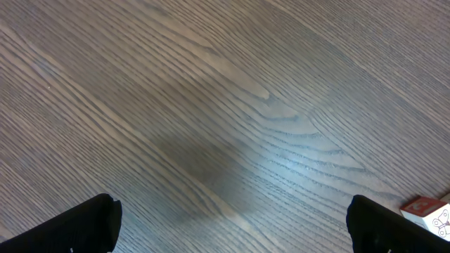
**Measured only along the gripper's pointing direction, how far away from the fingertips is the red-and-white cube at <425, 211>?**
approximately 0.094 m

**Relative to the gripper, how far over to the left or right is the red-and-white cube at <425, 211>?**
right: 0.198 m

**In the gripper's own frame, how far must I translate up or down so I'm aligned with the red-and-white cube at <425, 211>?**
down: 0.101 m

